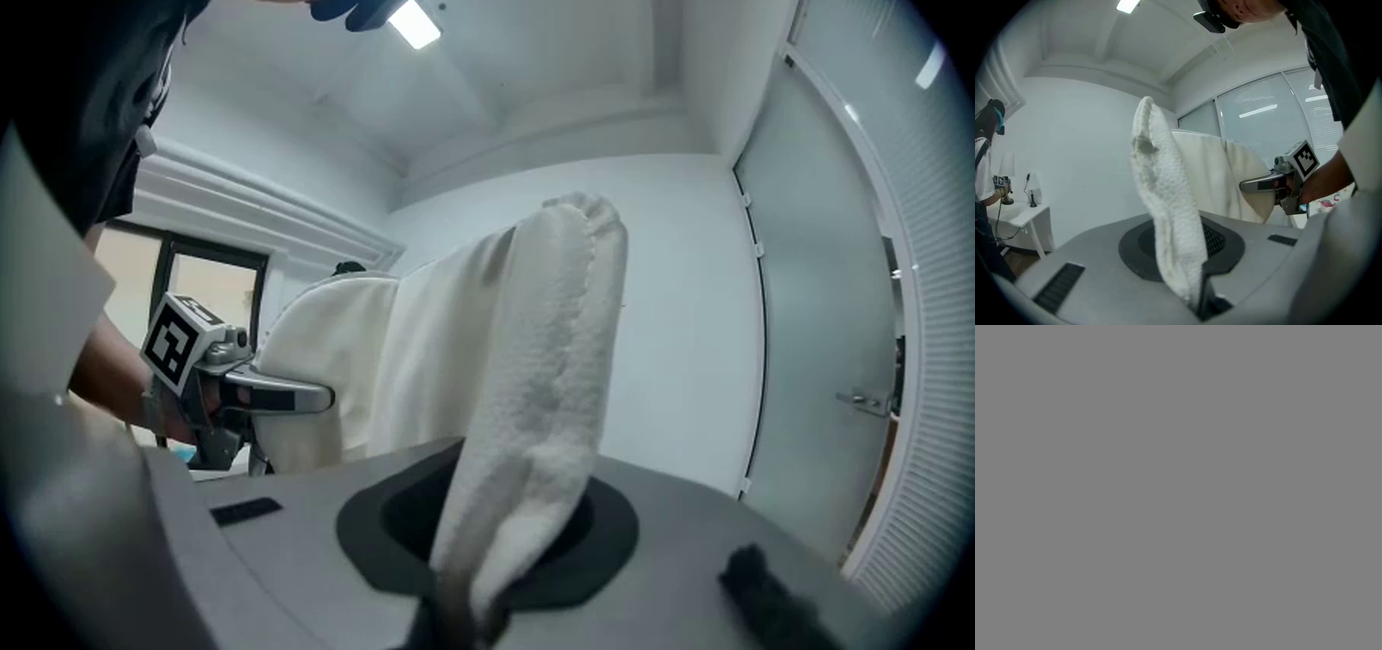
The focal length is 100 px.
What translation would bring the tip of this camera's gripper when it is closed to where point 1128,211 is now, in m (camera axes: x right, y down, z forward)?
(-0.739, 0.678, 1.147)

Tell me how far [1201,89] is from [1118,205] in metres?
2.475

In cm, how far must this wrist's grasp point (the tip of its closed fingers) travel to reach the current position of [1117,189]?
141.8

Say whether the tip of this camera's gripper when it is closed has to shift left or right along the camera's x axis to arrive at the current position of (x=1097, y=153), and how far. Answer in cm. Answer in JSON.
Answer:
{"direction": "left", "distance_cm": 108.1}

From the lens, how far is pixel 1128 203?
1.269 m

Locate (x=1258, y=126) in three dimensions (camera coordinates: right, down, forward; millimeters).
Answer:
(1049, -471, 998)

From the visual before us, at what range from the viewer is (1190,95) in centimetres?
181.0

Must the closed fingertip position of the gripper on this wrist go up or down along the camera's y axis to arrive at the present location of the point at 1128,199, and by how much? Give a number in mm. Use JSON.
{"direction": "down", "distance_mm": 499}

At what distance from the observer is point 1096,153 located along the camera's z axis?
104.8 centimetres

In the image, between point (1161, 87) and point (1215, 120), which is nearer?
point (1215, 120)

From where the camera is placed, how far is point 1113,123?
120.8cm

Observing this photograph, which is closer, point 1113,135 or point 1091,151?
point 1091,151

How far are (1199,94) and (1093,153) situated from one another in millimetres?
2052

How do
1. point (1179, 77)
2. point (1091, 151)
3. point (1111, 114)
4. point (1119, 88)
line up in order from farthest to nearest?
point (1179, 77) > point (1119, 88) > point (1111, 114) > point (1091, 151)

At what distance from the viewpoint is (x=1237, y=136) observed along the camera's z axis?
47.35 inches

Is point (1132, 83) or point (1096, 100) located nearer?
point (1096, 100)

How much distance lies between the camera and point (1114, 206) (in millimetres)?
1130

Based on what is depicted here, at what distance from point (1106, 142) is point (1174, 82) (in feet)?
7.748

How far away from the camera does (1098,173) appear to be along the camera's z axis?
1.046 meters

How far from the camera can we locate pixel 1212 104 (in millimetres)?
1432

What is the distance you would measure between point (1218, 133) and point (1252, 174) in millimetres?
1367

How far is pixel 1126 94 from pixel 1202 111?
1373 mm

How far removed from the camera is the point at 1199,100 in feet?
5.401

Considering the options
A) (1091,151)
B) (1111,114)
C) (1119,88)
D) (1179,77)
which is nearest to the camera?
(1091,151)

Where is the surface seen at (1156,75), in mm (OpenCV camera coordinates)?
(-546, -2221, 1903)

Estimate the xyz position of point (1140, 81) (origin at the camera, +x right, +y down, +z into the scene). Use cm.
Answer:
(-82.3, -178.7, 166.0)

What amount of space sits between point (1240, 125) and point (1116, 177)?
188.6 cm
